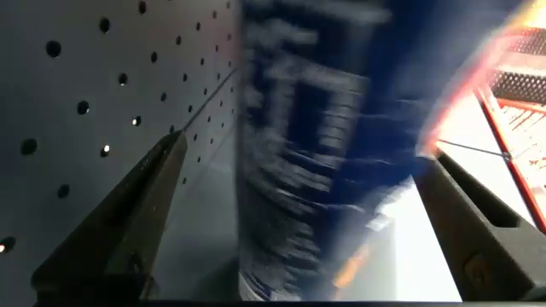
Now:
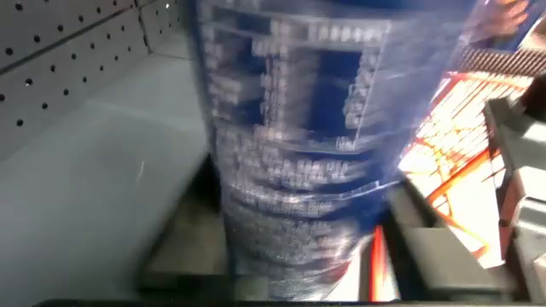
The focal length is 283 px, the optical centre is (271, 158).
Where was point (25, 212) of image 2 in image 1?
out of view
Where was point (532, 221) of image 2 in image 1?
out of view
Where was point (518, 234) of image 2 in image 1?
out of view
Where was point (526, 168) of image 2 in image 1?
out of view
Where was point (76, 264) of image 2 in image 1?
out of view
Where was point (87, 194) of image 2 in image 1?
out of view
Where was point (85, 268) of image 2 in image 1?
out of view
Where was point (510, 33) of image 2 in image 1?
out of view
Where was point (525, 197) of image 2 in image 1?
out of view
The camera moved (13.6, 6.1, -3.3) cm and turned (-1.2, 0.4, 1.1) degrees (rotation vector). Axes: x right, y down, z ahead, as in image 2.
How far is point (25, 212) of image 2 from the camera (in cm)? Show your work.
Same point in image 1: out of view, so can't triangulate
Depth ~ 17.8 cm
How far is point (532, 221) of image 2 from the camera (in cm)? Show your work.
Same point in image 1: out of view, so can't triangulate
Depth ~ 35.9 cm
